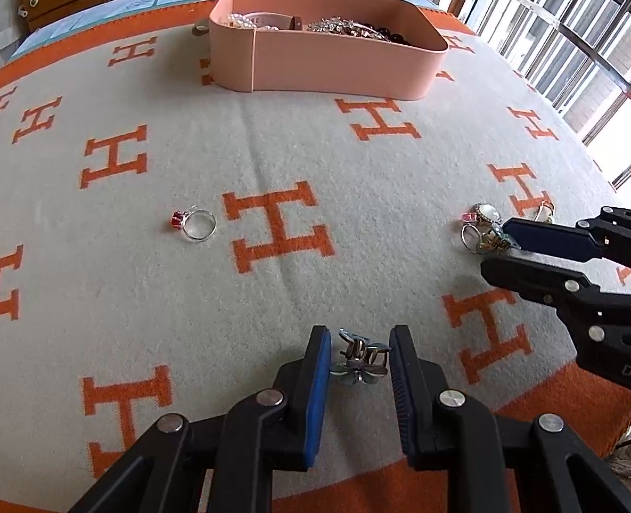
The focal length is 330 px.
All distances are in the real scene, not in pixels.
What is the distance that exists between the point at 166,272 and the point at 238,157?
75mm

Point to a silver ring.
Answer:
(195, 224)

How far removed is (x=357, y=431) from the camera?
117 mm

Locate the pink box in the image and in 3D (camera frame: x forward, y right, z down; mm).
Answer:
(335,68), at (193, 10, -125)

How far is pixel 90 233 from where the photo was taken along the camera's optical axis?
14.1cm

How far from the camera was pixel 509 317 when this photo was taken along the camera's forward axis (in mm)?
147

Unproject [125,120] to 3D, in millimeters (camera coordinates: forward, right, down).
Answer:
(180, -131, -89)

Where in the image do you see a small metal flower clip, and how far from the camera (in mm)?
[359, 361], 121 mm

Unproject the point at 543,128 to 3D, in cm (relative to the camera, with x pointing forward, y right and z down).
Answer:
(24.5, 22.0, -12.8)

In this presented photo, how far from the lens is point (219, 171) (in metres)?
0.17

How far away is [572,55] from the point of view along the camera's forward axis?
17.65 inches

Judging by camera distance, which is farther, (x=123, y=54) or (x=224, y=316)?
(x=123, y=54)

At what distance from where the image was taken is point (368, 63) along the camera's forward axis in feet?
0.62

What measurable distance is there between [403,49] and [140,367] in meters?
0.23

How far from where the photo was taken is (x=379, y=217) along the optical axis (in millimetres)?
165

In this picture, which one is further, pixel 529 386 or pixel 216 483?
pixel 529 386

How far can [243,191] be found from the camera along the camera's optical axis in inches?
6.42

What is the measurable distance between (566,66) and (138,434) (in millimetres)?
888

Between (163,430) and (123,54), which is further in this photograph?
(123,54)

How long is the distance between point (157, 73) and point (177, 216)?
153 millimetres
